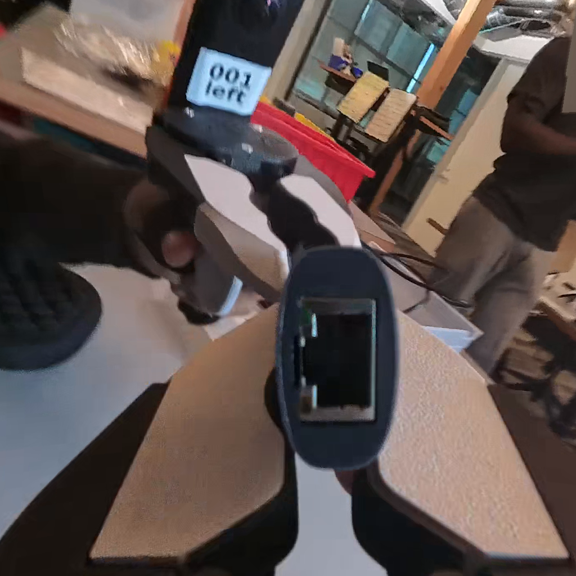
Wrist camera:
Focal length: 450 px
camera distance: the surface at <547, 498> less than the surface at <459, 293>?
1) No
2) Yes
2
camera distance: the surface at <568, 185> less than the surface at <495, 505>?
1) No
2) Yes
1
camera distance: the surface at <185, 340> less than the surface at <336, 558>?
1) No
2) Yes
1
